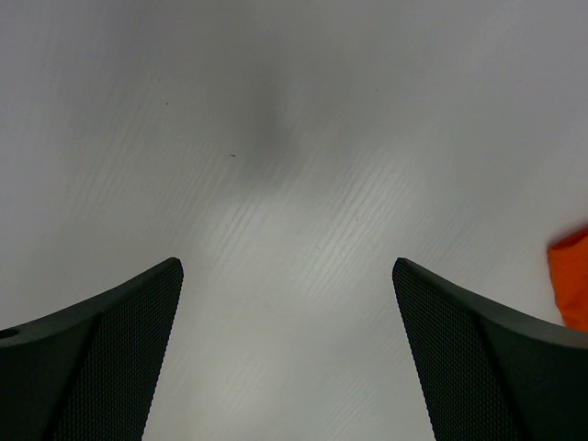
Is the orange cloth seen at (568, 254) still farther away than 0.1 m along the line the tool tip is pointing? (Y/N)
N
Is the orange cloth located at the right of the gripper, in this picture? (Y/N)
Y
